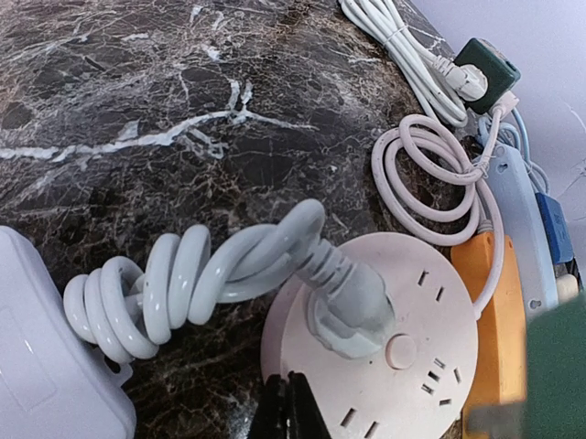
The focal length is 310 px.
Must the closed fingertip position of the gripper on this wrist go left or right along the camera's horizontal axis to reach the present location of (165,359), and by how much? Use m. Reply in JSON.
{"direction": "left", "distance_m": 0.048}

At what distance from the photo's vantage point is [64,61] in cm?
12.1

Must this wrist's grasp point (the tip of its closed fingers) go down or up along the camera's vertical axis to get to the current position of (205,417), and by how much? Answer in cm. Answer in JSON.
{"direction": "down", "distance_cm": 2.3}

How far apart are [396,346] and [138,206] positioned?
117 mm

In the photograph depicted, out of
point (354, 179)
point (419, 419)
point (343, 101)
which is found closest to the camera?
point (419, 419)

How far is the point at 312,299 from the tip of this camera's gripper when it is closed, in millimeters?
30

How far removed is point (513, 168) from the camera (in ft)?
0.639

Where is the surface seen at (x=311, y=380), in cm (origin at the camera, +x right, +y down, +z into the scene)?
(0.9, 5.4, 9.7)

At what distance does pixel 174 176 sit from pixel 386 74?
0.675 ft

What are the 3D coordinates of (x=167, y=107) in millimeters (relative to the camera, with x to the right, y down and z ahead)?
(-58, -55, 140)

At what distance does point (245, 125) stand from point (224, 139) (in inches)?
0.61

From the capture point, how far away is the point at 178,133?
0.138 meters

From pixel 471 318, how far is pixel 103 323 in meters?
0.150

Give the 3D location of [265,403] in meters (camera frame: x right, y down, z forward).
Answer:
(-0.005, 0.048, 0.073)

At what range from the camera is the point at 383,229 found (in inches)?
6.93

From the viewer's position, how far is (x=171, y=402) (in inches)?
3.94

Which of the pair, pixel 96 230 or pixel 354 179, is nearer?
pixel 96 230

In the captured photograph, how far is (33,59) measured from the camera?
0.370 feet

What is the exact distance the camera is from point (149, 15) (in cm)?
15.4

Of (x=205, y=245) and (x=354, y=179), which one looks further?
(x=354, y=179)

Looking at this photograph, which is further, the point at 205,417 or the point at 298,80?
the point at 298,80

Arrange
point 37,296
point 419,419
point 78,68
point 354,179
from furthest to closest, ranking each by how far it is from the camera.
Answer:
point 354,179, point 78,68, point 419,419, point 37,296

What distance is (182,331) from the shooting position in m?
0.112

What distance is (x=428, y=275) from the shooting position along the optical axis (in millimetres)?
126

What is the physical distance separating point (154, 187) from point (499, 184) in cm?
23.7

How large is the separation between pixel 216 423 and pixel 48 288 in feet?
0.263

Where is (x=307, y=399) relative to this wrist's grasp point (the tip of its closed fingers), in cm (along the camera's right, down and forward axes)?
(0.3, -0.7, -1.9)
